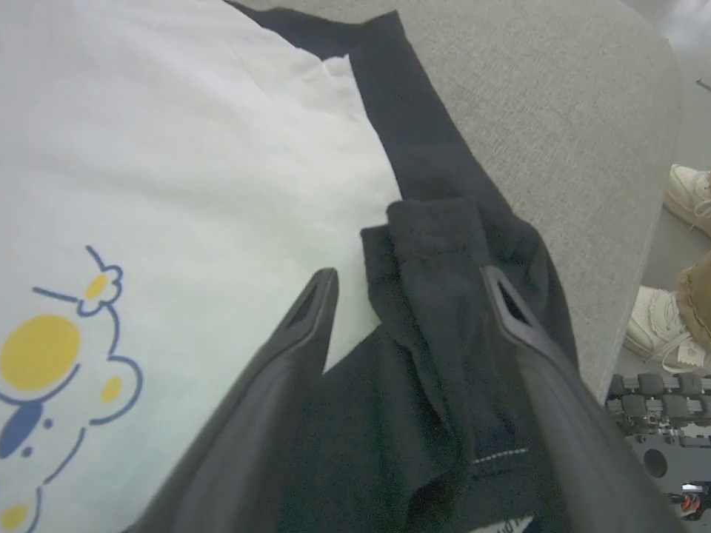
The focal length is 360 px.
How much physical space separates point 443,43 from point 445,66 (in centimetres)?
2.1

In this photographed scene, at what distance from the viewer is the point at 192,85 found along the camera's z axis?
0.168 m

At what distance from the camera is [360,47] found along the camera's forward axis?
19.1 centimetres

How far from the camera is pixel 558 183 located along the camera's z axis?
0.178 metres

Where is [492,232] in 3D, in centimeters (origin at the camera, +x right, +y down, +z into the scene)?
(6.3, -1.6, 16.0)

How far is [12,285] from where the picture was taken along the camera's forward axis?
4.94 inches

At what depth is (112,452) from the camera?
0.112 meters

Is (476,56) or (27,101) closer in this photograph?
(27,101)

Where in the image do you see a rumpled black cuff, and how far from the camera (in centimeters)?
(434, 243), 14.6 centimeters

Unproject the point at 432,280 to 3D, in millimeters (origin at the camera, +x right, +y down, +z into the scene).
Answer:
(31, 5, 141)

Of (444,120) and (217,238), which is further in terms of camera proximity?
(444,120)

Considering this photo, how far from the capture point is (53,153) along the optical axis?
0.481 feet

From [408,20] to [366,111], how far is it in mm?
83

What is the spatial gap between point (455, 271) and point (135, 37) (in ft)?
0.617

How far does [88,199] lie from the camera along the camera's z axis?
0.140m

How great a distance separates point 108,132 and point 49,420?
0.108 metres

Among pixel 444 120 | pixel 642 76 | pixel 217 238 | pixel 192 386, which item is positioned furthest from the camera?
pixel 642 76

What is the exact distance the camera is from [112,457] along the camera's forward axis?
0.112 m
